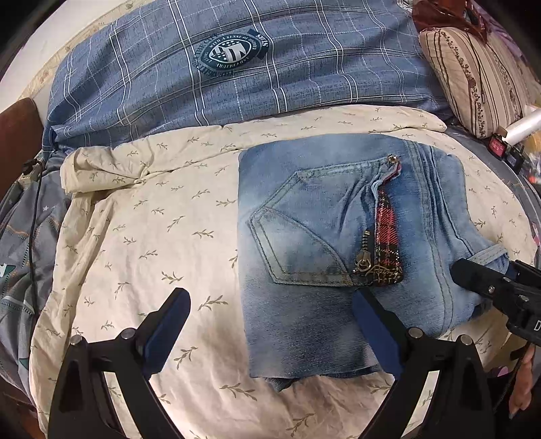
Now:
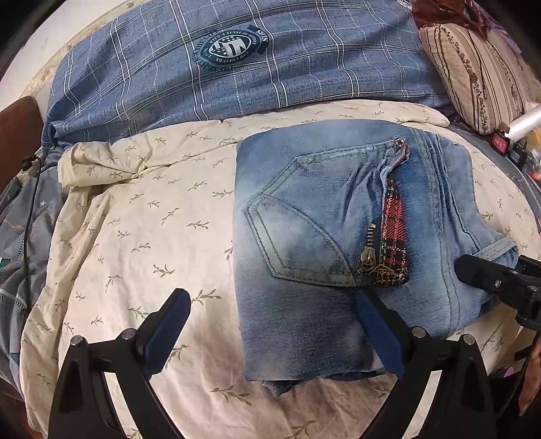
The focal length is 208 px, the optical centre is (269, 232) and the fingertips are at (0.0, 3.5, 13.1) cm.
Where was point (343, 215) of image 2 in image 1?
[340, 226]
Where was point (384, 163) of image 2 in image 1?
[377, 178]
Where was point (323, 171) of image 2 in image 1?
[321, 186]
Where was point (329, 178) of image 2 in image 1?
[326, 193]
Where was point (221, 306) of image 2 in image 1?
[228, 311]
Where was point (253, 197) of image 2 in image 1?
[256, 210]
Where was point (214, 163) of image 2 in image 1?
[216, 171]
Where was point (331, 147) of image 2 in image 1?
[329, 162]
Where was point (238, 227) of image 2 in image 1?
[242, 239]
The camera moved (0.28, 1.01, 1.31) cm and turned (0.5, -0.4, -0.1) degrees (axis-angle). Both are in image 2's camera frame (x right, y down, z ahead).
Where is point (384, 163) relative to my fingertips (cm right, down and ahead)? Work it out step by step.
Same point in image 1: (377, 178)
Lens distortion: too large to triangulate
Estimated depth ~ 13.8 cm
Right of the camera ~ 9.0 cm
Down from the camera ~ -5.4 cm
Offset = (right, down, depth) - fingertips = (9.0, -5.4, 13.8) - (0.0, 3.5, 13.1) = (9.0, -8.9, 0.7) cm
Is that point where the fingertips would close? no
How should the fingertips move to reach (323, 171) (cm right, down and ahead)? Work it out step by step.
Same point in image 1: (321, 186)
Lens distortion: small
Corrected for the turn = (321, 186) rotated by (-0.5, 0.4, 0.1) degrees = (323, 188)
Disparity in y = 188 - 171 = 17 px
Pixels from centre = 188 - 232 = -44 px
Depth = (focal length * move down - pixels from centre * move ahead) / disparity = (208 * 1.01 - (-44) * 1.31) / 17 = (210.08 - (-57.64)) / 17 = 267.72 / 17 = 15.7 cm
Right of the camera ~ 4.3 cm
Down from the camera ~ -4.9 cm
Offset = (right, down, depth) - fingertips = (4.3, -4.9, 15.7) - (0.0, 3.5, 13.1) = (4.3, -8.4, 2.6) cm
Is that point where the fingertips would close? no
